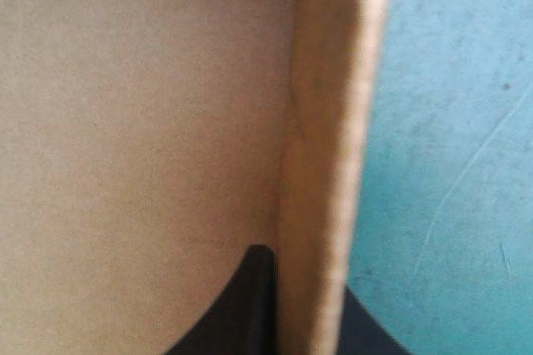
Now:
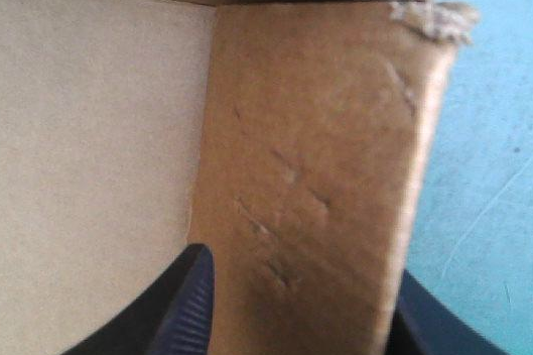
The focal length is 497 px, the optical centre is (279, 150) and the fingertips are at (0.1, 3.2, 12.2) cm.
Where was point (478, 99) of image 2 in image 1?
[456, 28]
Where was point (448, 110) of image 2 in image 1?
[423, 44]
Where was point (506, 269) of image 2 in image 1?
[500, 230]
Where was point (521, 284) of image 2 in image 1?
[519, 246]
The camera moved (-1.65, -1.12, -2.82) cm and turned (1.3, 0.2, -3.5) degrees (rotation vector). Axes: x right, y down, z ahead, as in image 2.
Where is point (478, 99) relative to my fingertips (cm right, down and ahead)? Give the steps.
In image 1: (456, 28)
Lens distortion: small
Without the rotation = (456, 28) rotated by (-1.3, -0.2, 3.5) degrees = (460, 51)
Parallax in y = 51 - 99 = -48 px
Pixels from centre = 51 - 150 = -99 px
Depth = (focal length · move down - pixels from centre · move ahead) / parallax = (497 · (-1.12) - (-99) · (-2.82)) / (-48) = (-556.64 - 279.18) / (-48) = -835.82 / (-48) = 17.4 cm
Right of the camera = (x - centre x) · depth / focal length = (478 - 279) · 17.4 / 497 = 7.0 cm
Down from the camera = (y - centre y) · depth / focal length = (99 - 150) · 17.4 / 497 = -1.8 cm
Offset = (right, down, depth) - fingertips = (7.0, -1.8, 17.4) - (0.1, 3.2, 12.2) = (6.9, -5.0, 5.2) cm
Between the fingers? no
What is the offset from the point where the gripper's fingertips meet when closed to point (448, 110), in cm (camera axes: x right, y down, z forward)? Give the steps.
In image 1: (423, 44)
Lens distortion: small
Without the rotation = (423, 44) rotated by (-1.3, -0.2, 3.5) degrees = (426, 65)
Parallax in y = 65 - 110 = -45 px
Pixels from centre = 65 - 150 = -85 px
Depth = (focal length · move down - pixels from centre · move ahead) / parallax = (497 · (-1.12) - (-85) · (-2.82)) / (-45) = (-556.64 - 239.7) / (-45) = -796.34 / (-45) = 17.7 cm
Right of the camera = (x - centre x) · depth / focal length = (448 - 279) · 17.7 / 497 = 6.0 cm
Down from the camera = (y - centre y) · depth / focal length = (110 - 150) · 17.7 / 497 = -1.4 cm
Offset = (right, down, depth) - fingertips = (6.0, -1.4, 17.7) - (0.1, 3.2, 12.2) = (5.9, -4.6, 5.5) cm
Between the fingers? no
